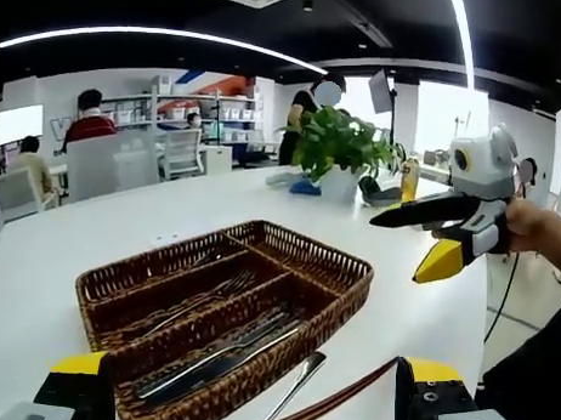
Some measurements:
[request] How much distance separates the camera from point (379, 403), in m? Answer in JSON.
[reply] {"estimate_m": 0.183}
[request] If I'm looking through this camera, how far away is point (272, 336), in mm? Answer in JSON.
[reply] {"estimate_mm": 279}
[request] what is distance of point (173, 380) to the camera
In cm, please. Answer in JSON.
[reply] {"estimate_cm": 20.0}
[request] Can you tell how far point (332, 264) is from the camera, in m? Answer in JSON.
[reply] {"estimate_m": 0.402}
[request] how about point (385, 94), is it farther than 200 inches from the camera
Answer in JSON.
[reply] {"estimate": false}
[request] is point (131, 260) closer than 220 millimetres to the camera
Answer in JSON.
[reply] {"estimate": false}
